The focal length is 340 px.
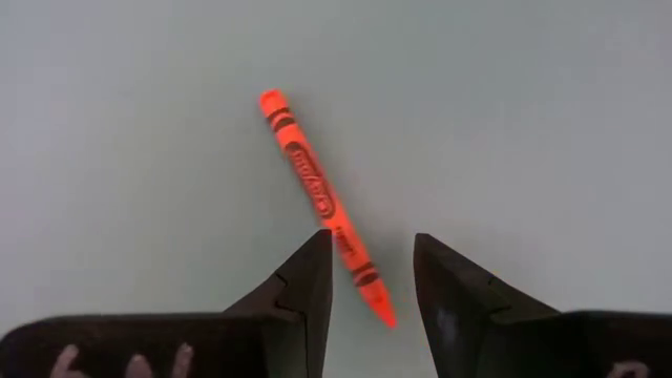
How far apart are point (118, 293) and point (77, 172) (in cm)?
4.4

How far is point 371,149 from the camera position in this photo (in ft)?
0.398

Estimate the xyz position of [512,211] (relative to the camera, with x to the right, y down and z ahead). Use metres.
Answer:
(0.061, 0.008, 0.121)

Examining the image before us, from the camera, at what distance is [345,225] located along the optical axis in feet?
0.376

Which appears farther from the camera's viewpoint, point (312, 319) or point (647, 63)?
point (647, 63)

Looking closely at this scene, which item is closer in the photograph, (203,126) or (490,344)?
(490,344)

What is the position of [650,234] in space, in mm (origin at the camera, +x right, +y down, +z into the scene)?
(113, 17, 123)

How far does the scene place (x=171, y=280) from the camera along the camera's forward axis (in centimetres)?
11.5

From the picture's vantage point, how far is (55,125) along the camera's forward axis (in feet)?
0.387

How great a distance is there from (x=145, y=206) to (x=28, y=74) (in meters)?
0.063

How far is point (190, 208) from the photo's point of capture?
0.385ft

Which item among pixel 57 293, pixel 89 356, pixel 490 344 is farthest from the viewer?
pixel 57 293

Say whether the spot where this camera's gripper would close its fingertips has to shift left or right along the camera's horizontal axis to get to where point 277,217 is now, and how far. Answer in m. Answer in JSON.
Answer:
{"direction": "left", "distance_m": 0.032}

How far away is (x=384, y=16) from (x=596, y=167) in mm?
96

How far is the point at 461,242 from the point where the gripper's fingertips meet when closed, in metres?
0.034

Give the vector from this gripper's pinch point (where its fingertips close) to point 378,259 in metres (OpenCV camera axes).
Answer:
(0.003, 0.006, 0.009)

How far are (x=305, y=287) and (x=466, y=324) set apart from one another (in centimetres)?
3.4

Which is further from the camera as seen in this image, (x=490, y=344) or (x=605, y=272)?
(x=605, y=272)

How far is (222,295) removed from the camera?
0.378ft

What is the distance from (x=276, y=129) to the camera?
116mm

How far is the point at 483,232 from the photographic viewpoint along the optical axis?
0.120 m

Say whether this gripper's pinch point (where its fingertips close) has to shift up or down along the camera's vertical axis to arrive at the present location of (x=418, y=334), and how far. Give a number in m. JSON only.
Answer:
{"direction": "down", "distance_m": 0.032}

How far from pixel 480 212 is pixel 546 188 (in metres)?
0.026

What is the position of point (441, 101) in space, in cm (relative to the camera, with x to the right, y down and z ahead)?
(3.7, -3.1, 12.4)

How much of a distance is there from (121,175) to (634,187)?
18.4 centimetres

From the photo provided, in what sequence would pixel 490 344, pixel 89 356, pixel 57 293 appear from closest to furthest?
pixel 89 356, pixel 490 344, pixel 57 293

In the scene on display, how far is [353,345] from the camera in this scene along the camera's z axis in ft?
0.379
